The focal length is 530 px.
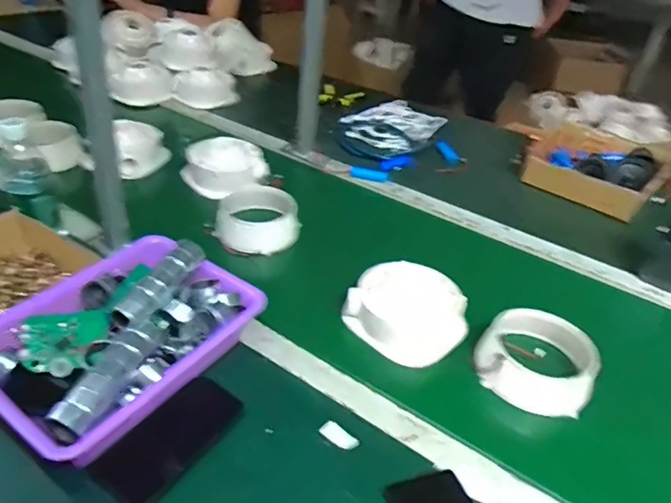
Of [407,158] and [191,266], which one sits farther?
[407,158]

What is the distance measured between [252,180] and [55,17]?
982 mm

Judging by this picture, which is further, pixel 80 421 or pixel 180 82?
pixel 180 82

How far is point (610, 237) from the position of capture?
968 millimetres

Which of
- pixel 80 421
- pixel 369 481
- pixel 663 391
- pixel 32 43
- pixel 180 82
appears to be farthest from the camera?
pixel 32 43

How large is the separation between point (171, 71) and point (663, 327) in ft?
3.491

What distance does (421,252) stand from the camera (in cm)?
101.9

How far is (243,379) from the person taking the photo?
57.6 centimetres

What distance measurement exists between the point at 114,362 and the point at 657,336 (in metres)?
0.919

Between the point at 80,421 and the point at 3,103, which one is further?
the point at 3,103

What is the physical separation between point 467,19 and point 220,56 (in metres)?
0.897

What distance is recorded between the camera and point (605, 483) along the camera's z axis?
1.032m

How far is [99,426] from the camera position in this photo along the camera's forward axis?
17.33 inches

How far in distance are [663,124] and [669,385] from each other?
141.2cm

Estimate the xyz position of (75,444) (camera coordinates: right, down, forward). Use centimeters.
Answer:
(-21.7, 16.1, 42.7)

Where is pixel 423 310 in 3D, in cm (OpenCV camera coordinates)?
(11.2, 7.6, 68.0)

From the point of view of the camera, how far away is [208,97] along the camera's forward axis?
1137 millimetres

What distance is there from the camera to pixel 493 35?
1.770m

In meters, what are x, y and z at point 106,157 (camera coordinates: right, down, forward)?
(-0.306, -0.126, 0.686)

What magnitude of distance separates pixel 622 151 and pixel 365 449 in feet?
2.704

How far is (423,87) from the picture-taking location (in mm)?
1948

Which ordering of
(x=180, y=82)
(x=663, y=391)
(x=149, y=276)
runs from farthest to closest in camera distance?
(x=180, y=82) → (x=663, y=391) → (x=149, y=276)

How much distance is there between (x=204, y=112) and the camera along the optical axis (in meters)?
1.114
